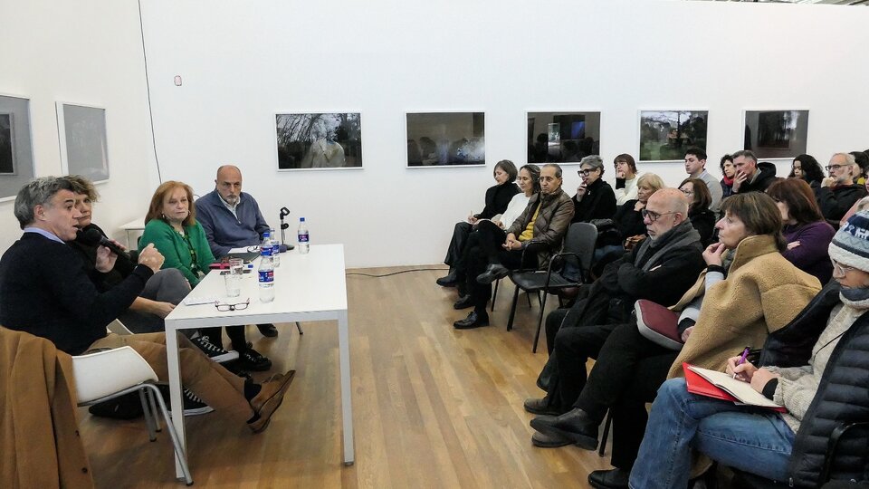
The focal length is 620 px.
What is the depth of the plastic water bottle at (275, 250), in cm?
441.8
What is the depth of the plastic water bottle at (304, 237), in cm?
457.0
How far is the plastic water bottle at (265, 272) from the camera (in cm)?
313.3
